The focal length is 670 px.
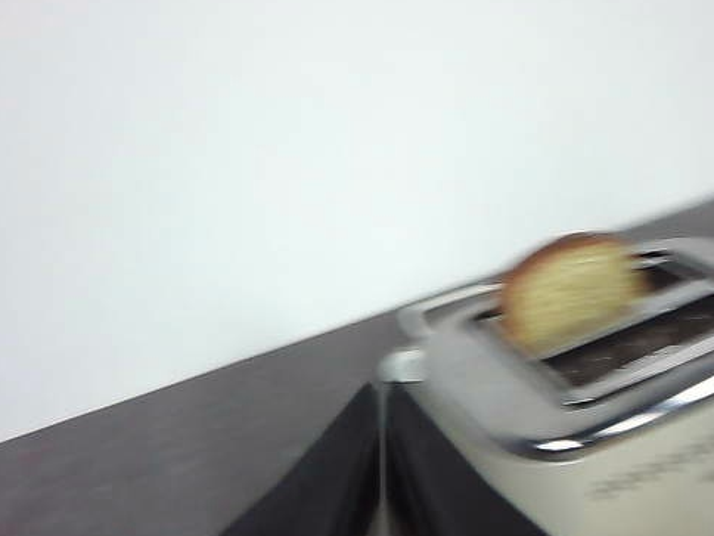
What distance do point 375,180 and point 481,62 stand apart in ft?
0.63

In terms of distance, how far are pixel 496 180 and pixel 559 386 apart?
1.745 ft

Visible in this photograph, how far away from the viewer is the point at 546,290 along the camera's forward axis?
0.42m

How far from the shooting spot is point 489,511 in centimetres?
7.9

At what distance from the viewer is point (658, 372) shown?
1.182 ft

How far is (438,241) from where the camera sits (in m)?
0.87

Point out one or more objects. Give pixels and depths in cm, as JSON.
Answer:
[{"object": "toaster", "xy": [667, 476], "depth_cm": 35.2}, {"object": "standing bread", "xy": [571, 294], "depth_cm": 42.7}]

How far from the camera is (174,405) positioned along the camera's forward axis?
30.47 inches

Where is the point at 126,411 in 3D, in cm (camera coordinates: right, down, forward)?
(-26.2, 16.3, 78.5)

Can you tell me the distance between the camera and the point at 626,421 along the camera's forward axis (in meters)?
0.34

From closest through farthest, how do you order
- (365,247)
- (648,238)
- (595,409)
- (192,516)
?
(595,409) → (192,516) → (365,247) → (648,238)

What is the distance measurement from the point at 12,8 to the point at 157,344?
0.38m

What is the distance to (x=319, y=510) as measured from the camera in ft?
0.27

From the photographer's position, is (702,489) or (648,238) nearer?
(702,489)

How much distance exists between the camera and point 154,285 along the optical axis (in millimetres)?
768

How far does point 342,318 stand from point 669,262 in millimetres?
466

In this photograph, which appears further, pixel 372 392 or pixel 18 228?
pixel 18 228

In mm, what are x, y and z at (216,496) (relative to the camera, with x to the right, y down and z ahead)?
(-127, 207, 624)
